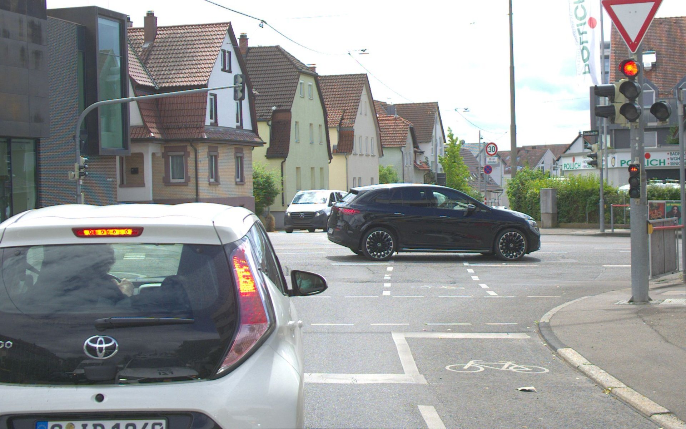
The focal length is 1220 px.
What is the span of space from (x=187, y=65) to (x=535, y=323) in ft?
166

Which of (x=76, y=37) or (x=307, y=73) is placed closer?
(x=76, y=37)

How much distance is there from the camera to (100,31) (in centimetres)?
5163

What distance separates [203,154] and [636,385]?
5337 cm

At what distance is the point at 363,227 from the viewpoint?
27048mm

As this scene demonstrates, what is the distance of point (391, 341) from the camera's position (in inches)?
503

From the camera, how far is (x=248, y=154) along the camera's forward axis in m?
67.0

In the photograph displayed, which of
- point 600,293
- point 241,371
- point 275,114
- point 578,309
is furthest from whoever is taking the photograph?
point 275,114

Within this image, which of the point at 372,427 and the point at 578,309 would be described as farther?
the point at 578,309

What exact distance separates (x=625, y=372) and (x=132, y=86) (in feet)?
151

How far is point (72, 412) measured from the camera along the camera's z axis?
477 cm

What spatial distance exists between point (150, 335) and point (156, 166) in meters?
57.1

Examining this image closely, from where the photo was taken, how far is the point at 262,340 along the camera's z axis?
16.3 feet

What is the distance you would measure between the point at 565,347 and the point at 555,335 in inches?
35.4

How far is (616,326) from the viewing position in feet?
44.7

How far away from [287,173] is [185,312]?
70224 millimetres

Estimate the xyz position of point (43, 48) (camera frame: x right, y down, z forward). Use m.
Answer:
(-11.26, -6.08, 46.39)

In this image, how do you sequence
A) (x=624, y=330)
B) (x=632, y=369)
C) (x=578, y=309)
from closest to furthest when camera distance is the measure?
(x=632, y=369) → (x=624, y=330) → (x=578, y=309)

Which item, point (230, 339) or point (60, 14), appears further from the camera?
point (60, 14)

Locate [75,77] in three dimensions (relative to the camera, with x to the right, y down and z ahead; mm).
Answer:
(-10780, -5353, 49786)

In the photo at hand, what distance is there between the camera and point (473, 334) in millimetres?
13668

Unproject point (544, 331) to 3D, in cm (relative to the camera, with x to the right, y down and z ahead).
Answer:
(231, 136, 1387)

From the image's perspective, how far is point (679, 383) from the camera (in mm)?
9684
